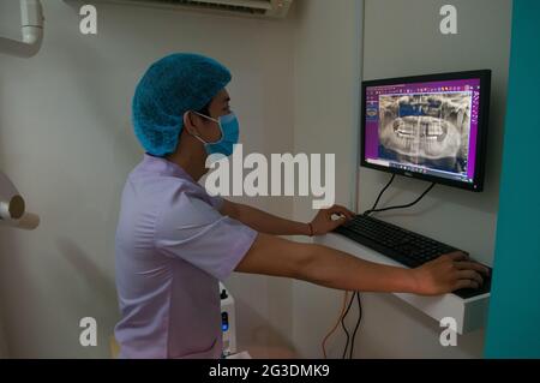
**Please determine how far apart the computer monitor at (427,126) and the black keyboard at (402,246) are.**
Approx. 0.33 metres

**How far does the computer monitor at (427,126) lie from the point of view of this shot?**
Approx. 1.33 metres

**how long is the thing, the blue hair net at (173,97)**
Approx. 0.27 metres

